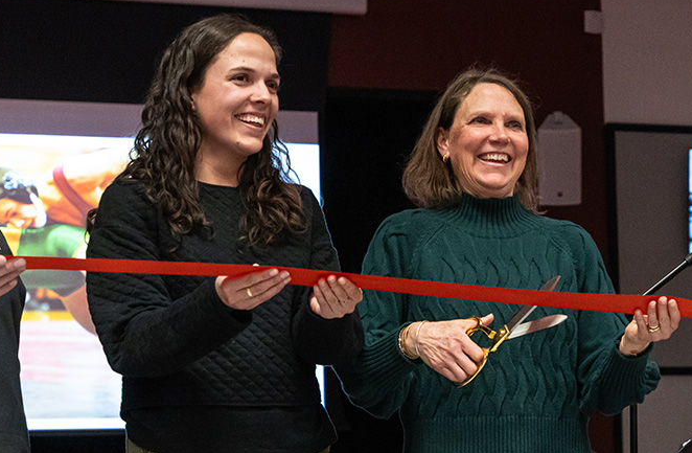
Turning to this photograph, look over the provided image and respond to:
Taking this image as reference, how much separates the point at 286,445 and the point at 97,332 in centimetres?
31

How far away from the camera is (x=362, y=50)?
34.6 feet

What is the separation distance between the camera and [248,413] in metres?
2.07

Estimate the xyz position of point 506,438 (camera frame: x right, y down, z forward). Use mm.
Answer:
(243, 323, 2147)

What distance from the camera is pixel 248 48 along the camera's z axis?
7.35ft

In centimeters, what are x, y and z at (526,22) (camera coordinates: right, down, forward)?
(139, -157, 1099)

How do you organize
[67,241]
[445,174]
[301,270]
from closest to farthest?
1. [301,270]
2. [445,174]
3. [67,241]

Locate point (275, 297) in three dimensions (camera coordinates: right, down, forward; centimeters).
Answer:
(-10, 11, 215)

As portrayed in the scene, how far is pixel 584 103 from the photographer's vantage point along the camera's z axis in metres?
11.0

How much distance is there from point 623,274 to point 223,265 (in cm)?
920

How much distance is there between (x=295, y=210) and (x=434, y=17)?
342 inches

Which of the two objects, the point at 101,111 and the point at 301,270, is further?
the point at 101,111

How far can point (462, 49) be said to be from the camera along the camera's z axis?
10801mm

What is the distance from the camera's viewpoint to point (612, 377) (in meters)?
2.20

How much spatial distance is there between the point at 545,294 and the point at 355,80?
8.45 meters

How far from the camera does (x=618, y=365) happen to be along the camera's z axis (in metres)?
2.18

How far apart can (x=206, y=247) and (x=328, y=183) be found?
26.4 ft

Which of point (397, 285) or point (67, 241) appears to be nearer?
point (397, 285)

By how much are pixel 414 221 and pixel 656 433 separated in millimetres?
8797

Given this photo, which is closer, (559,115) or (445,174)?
(445,174)

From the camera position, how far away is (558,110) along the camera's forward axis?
10.9 m

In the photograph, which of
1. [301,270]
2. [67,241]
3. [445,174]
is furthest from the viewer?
[67,241]

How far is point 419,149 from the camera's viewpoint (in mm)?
2447
